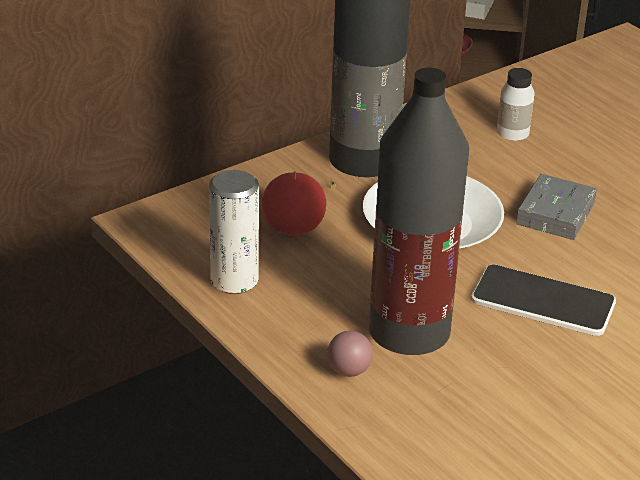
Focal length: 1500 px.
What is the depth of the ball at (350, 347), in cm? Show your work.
Real span ~ 4.6 cm
Edge pixels: (350, 331), (350, 376)
Apparent span = 376 - 331 = 45 px
Depth = focal length * real span / apparent span = 1500 * 4.6 / 45 = 153.3 cm
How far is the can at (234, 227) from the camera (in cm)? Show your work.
Real span ~ 13.9 cm
Edge pixels: (234, 170), (234, 293)
Apparent span = 293 - 170 = 123 px
Depth = focal length * real span / apparent span = 1500 * 13.9 / 123 = 169.5 cm
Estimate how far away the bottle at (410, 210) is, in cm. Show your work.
Real span ~ 8.6 cm
Edge pixels: (376, 208), (462, 214)
Apparent span = sqrt((462 - 376)**2 + (214 - 208)**2) = 86 px
Depth = focal length * real span / apparent span = 1500 * 8.6 / 86 = 150.0 cm
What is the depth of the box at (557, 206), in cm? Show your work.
Real span ~ 7.4 cm
Edge pixels: (526, 198), (587, 214)
Apparent span = sqrt((587 - 526)**2 + (214 - 198)**2) = 63 px
Depth = focal length * real span / apparent span = 1500 * 7.4 / 63 = 176.2 cm
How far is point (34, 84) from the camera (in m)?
2.06
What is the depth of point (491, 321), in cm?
162.3
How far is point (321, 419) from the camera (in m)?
1.49
